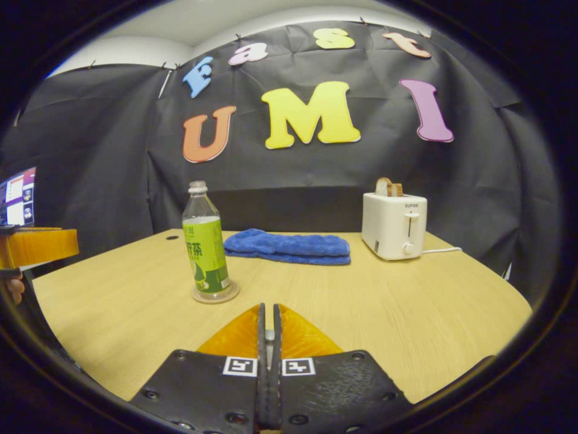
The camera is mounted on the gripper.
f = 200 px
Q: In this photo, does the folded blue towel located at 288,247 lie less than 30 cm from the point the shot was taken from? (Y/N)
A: N
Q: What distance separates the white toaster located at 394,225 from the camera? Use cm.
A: ~39.4 cm
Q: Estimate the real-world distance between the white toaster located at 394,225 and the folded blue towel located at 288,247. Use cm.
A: ~26.7 cm
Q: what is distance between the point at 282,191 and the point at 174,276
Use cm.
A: ~48.6 cm
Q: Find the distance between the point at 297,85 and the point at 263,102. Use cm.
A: ~17.3 cm
